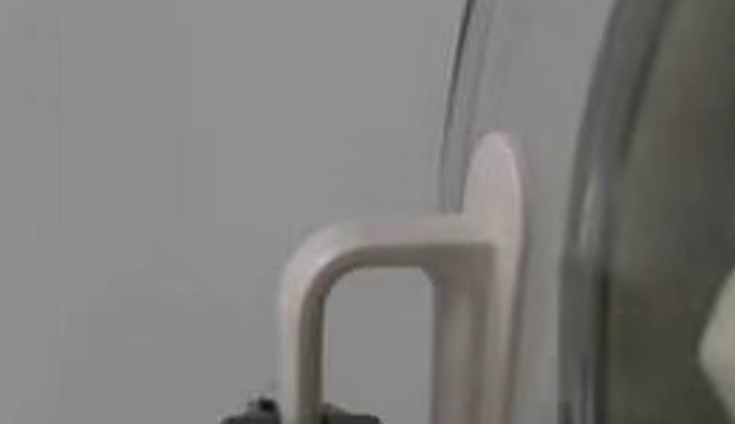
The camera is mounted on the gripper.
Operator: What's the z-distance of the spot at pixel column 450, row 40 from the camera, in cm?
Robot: Somewhere near 50.5 cm.
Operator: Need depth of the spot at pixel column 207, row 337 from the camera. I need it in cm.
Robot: Its depth is about 51.1 cm.
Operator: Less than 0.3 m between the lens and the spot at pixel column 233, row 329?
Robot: nope
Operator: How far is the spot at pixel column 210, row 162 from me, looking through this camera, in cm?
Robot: Somewhere near 49.9 cm.
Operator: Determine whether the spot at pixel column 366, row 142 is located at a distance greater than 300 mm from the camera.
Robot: yep
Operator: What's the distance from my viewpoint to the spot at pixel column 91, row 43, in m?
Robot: Estimated at 0.484 m.
